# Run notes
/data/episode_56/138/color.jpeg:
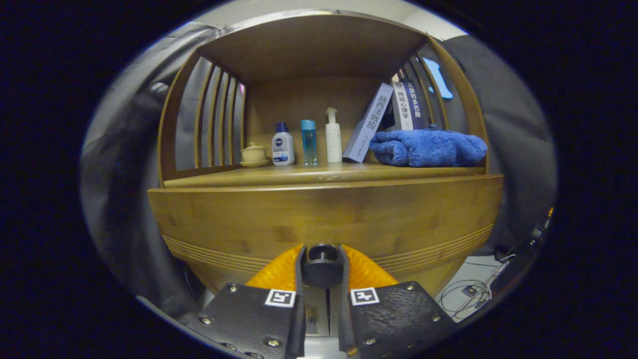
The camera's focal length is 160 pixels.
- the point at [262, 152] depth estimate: 17.6in
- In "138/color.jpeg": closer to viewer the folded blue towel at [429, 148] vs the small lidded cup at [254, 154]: The folded blue towel
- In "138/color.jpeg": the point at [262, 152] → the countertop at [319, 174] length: 13.6in
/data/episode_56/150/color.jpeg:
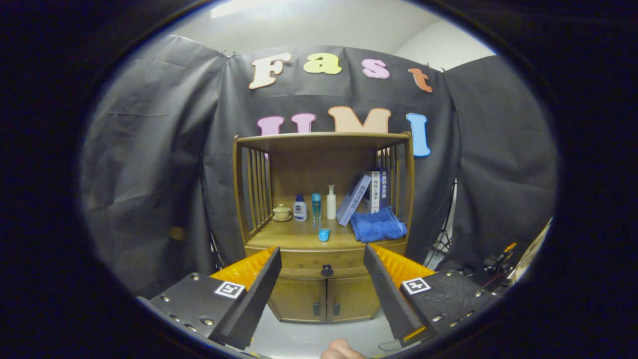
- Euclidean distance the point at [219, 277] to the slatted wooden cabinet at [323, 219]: 27.9in
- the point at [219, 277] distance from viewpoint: 2.9in
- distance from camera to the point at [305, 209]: 29.3in
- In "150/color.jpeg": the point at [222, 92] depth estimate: 27.3in
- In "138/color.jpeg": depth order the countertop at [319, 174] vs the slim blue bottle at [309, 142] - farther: The slim blue bottle
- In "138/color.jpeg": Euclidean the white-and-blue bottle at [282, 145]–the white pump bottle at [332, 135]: 5.8in
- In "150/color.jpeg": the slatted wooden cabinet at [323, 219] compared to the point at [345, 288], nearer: The point at [345, 288]
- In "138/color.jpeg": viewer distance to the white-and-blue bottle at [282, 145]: 16.9in
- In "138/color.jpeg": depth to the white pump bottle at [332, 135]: 17.8in
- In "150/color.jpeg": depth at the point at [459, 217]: 35.0in
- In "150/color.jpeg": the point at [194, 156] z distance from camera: 25.2in
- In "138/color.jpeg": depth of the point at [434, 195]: 6.0in
